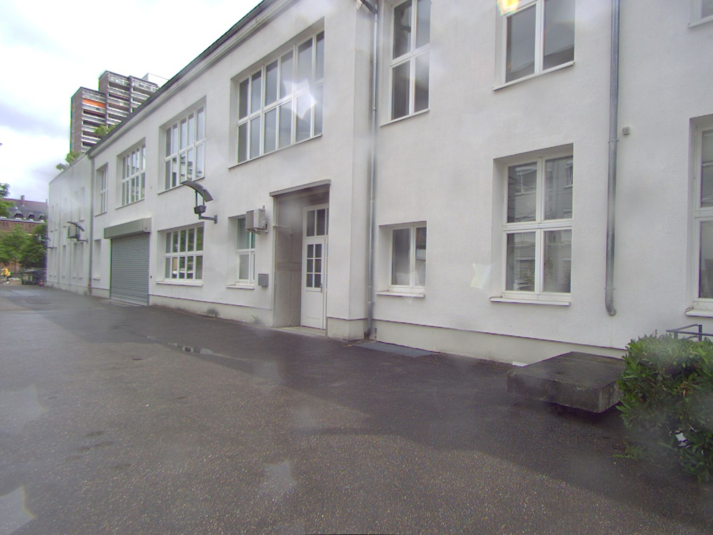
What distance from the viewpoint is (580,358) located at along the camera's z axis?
249 inches

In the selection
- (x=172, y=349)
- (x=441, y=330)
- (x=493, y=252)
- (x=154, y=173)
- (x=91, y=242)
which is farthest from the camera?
(x=91, y=242)

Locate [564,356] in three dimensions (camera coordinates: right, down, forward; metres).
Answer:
(3.02, 1.25, 6.39)

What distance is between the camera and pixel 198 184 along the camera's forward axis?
15.3m

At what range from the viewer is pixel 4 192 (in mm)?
47354

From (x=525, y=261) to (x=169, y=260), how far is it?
47.7 feet

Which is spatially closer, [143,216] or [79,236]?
[143,216]

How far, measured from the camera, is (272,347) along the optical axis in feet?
39.5

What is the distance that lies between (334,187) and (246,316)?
508 centimetres

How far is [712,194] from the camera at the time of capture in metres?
8.55

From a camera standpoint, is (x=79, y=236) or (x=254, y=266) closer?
(x=254, y=266)

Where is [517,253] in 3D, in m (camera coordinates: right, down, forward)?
(3.22, -0.28, 8.81)

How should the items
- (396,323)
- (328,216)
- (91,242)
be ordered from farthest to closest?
1. (91,242)
2. (328,216)
3. (396,323)

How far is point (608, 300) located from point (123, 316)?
522 inches

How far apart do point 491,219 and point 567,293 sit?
1831 mm

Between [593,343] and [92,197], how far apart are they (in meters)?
28.9

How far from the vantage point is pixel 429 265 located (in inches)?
341

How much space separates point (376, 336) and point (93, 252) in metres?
24.1

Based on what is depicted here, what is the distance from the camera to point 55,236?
3467cm

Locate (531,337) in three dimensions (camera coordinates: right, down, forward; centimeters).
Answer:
(287, 111, 720)

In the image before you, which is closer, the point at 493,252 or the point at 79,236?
the point at 493,252

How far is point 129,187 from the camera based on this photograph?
22531 millimetres

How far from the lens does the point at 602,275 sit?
6380mm
